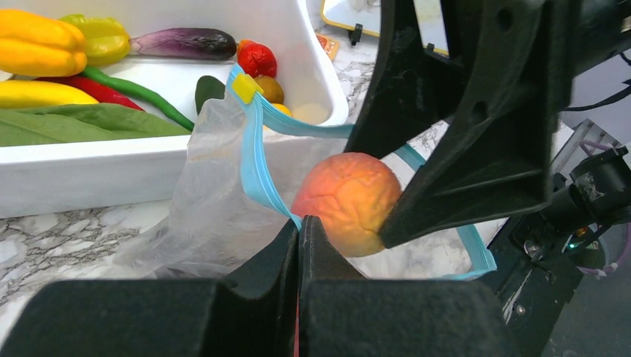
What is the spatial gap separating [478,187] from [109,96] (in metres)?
0.42

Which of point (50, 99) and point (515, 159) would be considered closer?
point (515, 159)

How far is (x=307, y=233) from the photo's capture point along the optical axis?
4.60 inches

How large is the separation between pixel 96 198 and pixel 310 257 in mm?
316

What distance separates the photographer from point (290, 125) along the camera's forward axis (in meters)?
0.17

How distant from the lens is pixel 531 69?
0.12m

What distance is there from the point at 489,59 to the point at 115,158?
250 mm

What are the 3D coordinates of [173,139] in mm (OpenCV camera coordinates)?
(-116, -34, 255)

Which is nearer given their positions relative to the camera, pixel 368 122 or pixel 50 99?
pixel 368 122

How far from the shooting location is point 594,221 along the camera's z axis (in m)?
0.44

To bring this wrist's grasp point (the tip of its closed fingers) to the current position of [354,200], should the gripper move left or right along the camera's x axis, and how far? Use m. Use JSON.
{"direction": "right", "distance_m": 0.026}

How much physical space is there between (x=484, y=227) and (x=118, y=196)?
480 mm

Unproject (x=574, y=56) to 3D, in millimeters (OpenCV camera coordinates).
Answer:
(88, -43, 109)

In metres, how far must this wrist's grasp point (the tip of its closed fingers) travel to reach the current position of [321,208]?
0.02

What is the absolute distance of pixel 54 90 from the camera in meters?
0.37

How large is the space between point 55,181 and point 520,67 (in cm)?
32.8

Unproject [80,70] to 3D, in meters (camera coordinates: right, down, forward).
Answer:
(-0.288, -0.136, 0.386)

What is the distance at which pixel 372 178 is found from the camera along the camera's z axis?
170 millimetres

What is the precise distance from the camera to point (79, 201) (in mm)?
320

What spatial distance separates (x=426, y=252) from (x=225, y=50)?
412mm

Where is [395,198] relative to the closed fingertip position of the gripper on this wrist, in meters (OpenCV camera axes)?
(0.048, -0.010, 0.022)

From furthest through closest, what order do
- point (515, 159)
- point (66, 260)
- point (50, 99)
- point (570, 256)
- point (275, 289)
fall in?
point (570, 256) → point (50, 99) → point (66, 260) → point (515, 159) → point (275, 289)

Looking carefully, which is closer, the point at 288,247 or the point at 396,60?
the point at 288,247

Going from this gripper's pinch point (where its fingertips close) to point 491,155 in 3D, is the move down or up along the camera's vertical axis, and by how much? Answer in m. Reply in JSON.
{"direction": "up", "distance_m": 0.031}

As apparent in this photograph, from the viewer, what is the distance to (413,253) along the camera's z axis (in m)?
0.43

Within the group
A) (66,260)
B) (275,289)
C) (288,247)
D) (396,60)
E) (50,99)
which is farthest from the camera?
(50,99)

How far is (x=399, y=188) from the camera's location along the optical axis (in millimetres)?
176
